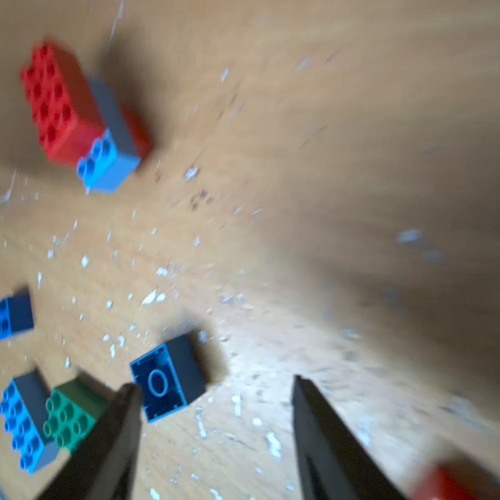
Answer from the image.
I'm aiming for the partly hidden red brick @ x=139, y=133: left or right from here? -> Looks like left.
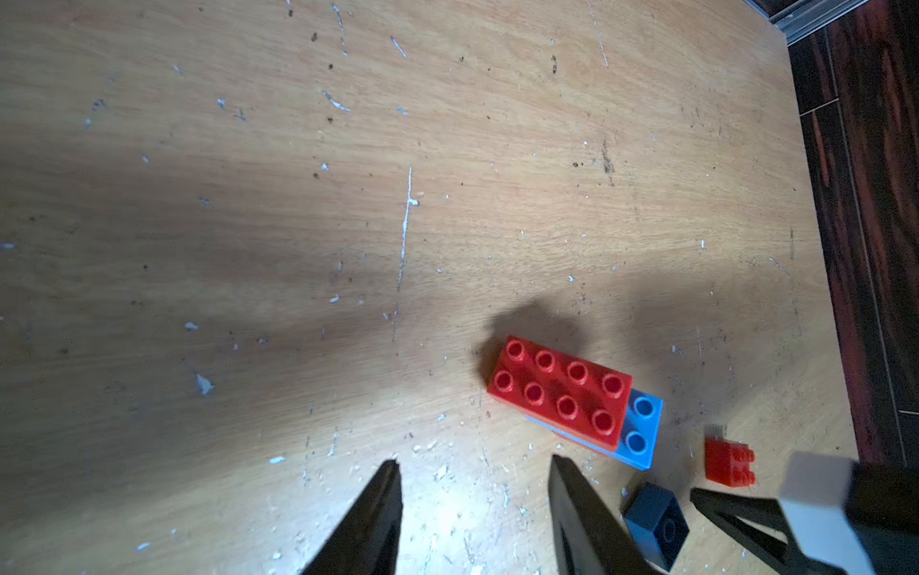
I'm aiming for the red toy brick @ x=561, y=393: left or right from here? -> Looks like right.
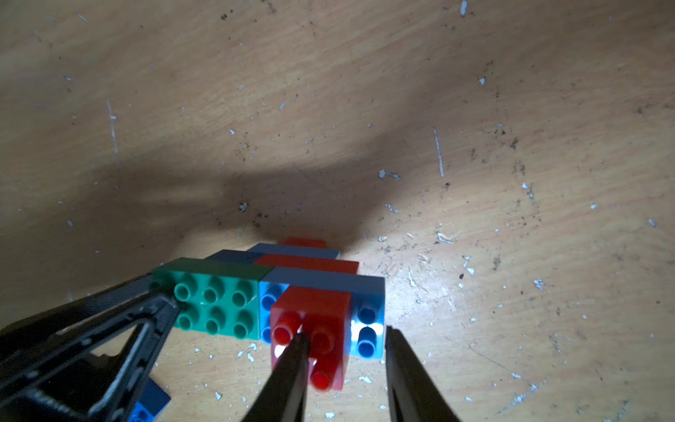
I'm aiming for the red square brick @ x=314, y=310: left or right from here? -> Looks like left.
